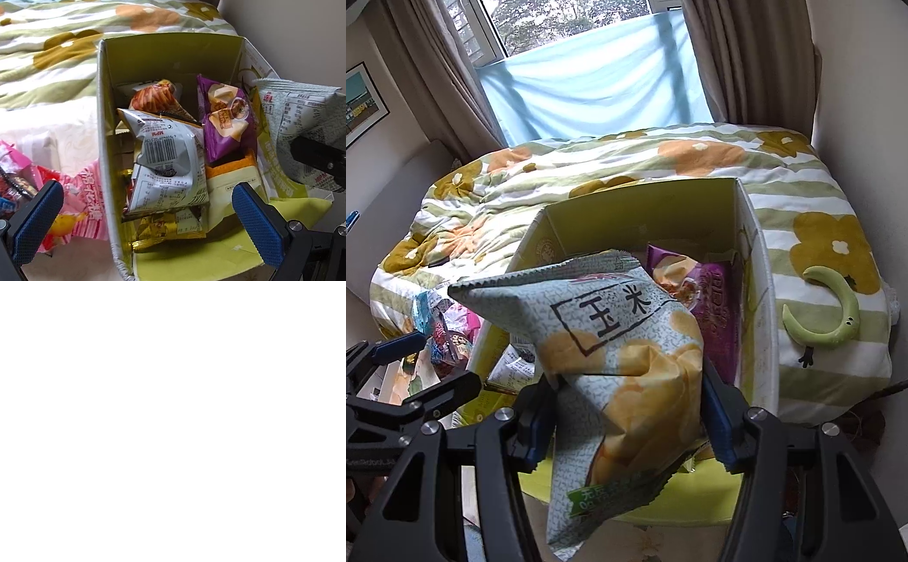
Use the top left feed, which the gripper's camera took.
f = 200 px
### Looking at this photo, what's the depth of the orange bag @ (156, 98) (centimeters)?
25.7 cm from the camera.

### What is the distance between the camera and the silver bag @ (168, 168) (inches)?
It's about 7.5 in away.

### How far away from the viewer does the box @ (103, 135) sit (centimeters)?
I'd say 18.2 cm.

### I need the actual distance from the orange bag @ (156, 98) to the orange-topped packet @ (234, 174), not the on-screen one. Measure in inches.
About 5.7 in apart.

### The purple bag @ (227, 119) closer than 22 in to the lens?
Yes

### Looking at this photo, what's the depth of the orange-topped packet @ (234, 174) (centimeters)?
Approximately 25.5 cm.

